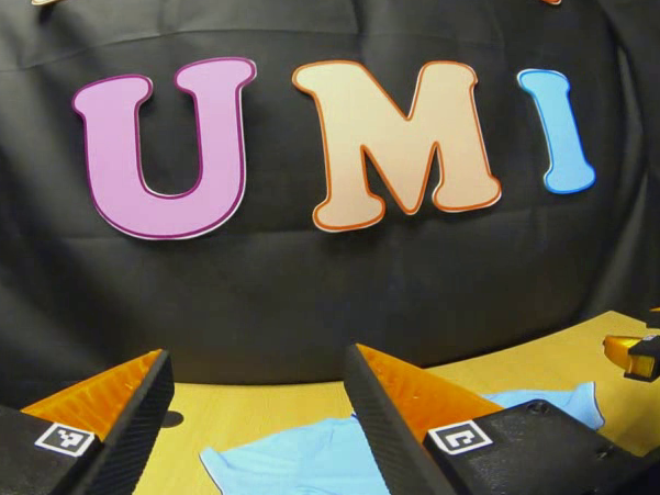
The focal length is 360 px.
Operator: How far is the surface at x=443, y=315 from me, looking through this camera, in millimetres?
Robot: approx. 570 mm
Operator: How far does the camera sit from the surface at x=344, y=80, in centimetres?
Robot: approx. 49.3 cm
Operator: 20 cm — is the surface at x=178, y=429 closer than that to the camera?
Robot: no
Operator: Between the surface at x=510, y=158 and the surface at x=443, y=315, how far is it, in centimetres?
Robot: approx. 32.5 cm
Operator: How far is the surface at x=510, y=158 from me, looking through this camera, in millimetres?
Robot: approx. 548 mm
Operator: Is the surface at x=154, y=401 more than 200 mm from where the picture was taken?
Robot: no
